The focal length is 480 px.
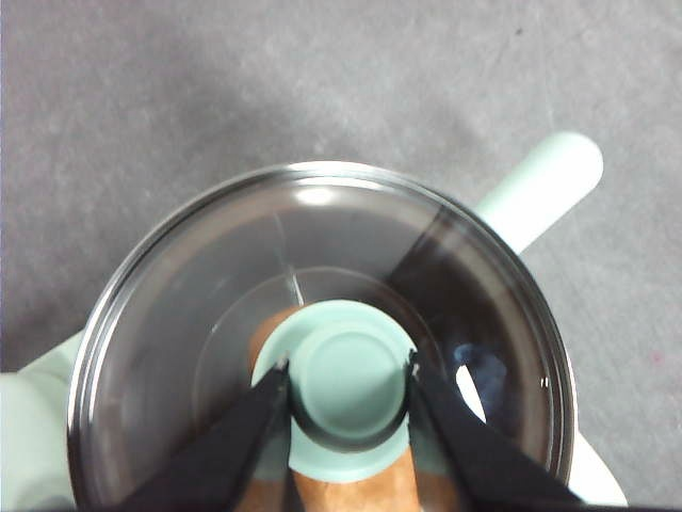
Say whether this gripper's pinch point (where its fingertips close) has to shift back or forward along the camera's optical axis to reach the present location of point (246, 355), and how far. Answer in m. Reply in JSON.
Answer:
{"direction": "forward", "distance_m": 0.053}

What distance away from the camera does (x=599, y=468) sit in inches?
9.63

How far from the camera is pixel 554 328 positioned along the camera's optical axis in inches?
6.35

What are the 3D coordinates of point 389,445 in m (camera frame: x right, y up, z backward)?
(0.010, -0.048, -0.124)

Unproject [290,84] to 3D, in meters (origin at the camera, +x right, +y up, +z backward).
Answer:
(-0.042, 0.122, -0.345)

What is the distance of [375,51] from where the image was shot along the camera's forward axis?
1.180 ft

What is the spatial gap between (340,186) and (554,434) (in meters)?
0.107

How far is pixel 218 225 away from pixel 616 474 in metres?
0.287

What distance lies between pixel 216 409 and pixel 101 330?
50 mm

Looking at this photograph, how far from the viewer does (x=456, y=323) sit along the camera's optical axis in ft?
0.571

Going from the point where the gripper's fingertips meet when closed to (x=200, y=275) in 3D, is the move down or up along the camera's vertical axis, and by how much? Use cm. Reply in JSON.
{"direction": "up", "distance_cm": 2.3}

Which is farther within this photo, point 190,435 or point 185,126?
point 185,126

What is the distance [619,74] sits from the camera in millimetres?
377

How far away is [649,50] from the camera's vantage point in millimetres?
386

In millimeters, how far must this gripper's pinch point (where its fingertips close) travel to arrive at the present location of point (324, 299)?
65

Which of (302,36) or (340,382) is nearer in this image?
(340,382)

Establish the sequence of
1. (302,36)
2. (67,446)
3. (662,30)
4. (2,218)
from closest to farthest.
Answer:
1. (67,446)
2. (2,218)
3. (302,36)
4. (662,30)

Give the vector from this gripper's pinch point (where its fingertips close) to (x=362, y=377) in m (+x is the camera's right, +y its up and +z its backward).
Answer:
(0.002, 0.002, 0.012)

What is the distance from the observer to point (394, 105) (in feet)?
1.147

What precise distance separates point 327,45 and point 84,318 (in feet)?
0.814

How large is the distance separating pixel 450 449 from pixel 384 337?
3.7 cm

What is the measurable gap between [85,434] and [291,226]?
8.9 cm

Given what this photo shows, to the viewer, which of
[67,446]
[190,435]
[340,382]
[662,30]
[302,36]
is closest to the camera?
[340,382]

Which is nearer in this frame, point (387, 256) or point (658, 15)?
point (387, 256)

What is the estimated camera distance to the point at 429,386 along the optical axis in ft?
0.337

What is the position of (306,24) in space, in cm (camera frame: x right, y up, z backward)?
(-3.2, 17.2, -36.0)

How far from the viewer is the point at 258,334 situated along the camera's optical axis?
176 mm
